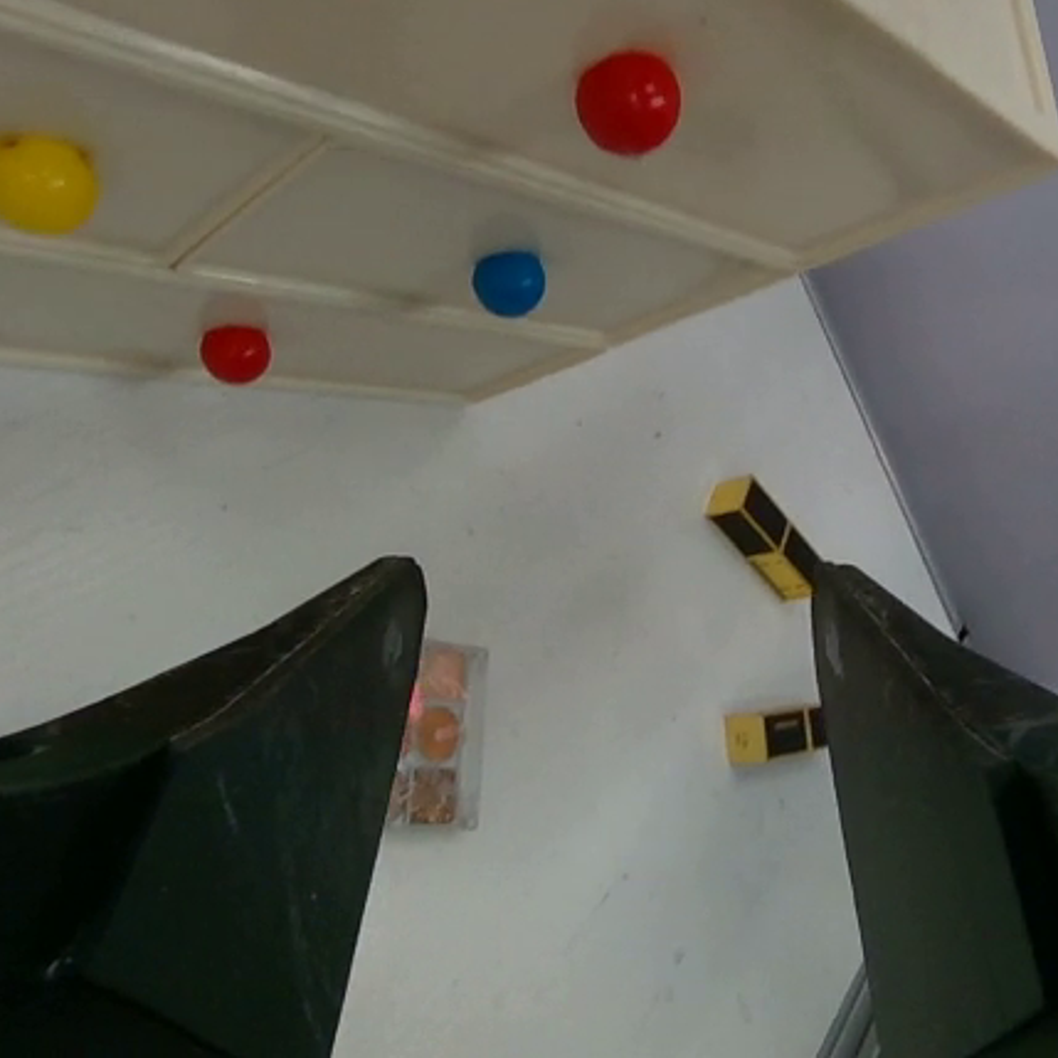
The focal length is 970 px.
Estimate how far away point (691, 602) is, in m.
0.470
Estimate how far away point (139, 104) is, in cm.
16.1
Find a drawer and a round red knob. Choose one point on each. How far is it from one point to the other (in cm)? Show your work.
Drawer: pixel (373, 225), depth ~ 22.2 cm
Round red knob: pixel (630, 94), depth ~ 16.8 cm
Gap in the image plane ~ 6.1 cm
Depth gap = 22.2 - 16.8 = 5.4 cm
Total distance = sqrt(gap in the image plane**2 + depth gap**2) = sqrt(6.1**2 + 5.4**2) = 8.1 cm
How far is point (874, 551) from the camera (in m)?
0.606
